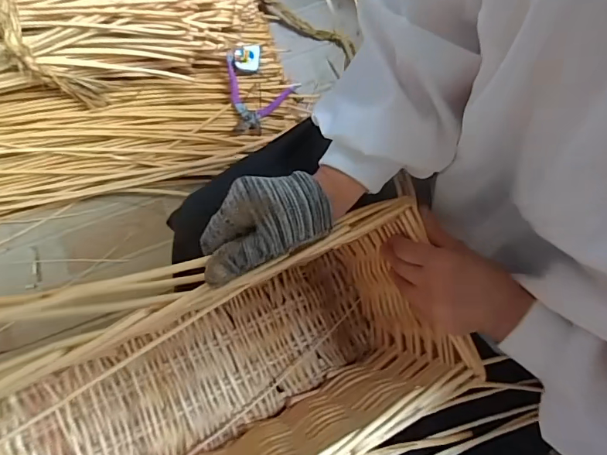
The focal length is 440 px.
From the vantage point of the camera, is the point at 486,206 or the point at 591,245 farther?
the point at 486,206

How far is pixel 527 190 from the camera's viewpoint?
1.028 feet

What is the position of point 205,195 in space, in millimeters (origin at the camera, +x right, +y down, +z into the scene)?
(-95, -34, 444)

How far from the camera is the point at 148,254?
0.934 meters

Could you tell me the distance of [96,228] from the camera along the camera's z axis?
3.142 ft

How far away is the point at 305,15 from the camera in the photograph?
95.2 cm

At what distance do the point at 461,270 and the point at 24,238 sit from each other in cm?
92.5

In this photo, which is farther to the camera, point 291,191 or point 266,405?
point 266,405

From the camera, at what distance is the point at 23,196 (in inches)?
37.27

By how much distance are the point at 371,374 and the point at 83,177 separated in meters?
0.719

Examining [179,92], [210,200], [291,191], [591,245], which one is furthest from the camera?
[179,92]

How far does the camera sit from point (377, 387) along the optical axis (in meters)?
0.448

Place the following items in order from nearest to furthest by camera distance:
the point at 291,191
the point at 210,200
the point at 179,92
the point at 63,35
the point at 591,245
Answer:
the point at 591,245
the point at 291,191
the point at 210,200
the point at 63,35
the point at 179,92

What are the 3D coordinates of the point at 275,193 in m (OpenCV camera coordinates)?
(-0.020, -0.027, 0.334)

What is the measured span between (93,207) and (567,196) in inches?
36.15

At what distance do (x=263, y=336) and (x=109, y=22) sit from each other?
61.7 cm

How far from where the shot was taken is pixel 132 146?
2.974 ft

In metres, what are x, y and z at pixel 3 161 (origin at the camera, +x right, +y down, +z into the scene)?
(-0.603, -0.140, 0.951)

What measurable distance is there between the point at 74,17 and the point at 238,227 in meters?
0.679

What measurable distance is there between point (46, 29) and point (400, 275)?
2.550ft

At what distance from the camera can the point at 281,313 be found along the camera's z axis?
558mm

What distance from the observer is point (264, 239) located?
327 mm

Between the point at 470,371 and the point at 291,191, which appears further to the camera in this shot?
the point at 470,371
